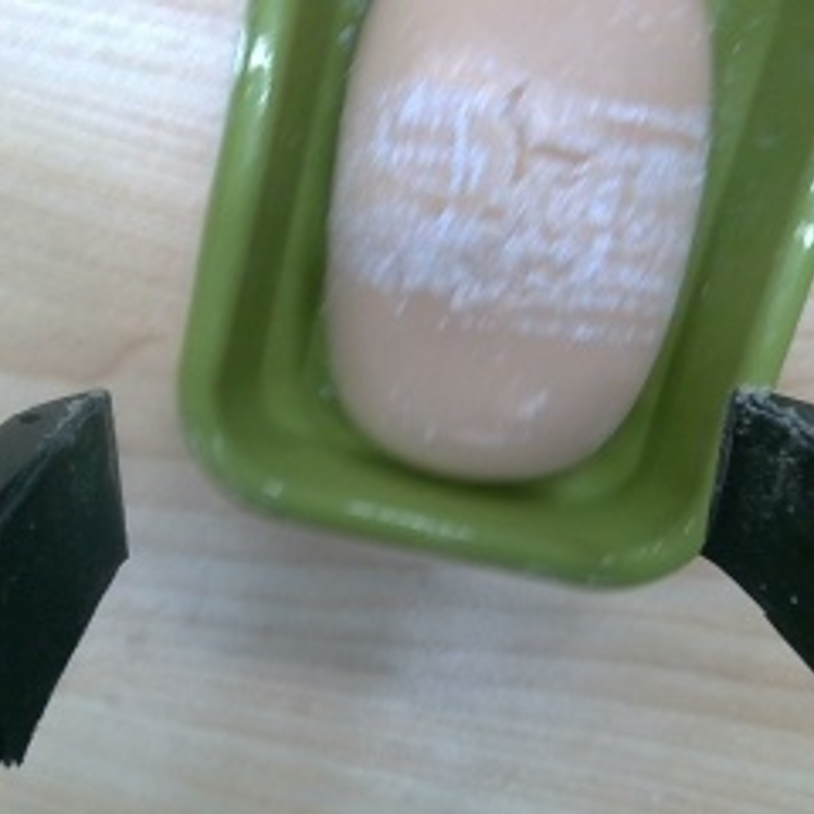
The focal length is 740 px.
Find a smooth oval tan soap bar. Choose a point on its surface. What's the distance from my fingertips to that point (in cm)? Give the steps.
Where the fingertips would meet: at (433, 449), depth ≈ 11.2 cm
Smooth oval tan soap bar: at (527, 113), depth ≈ 10.4 cm
Forward = object depth - fingertip depth = 10.4 - 11.2 = -0.8 cm
Right of the fingertips ≈ 1.3 cm
Down from the fingertips ≈ -4.8 cm
Distance = √(forward² + right² + down²) = √((-0.8)² + 1.3² + (-4.8)²) = 5.0 cm
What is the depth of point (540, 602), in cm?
16.2
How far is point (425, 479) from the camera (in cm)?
12.2
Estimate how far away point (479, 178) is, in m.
0.11
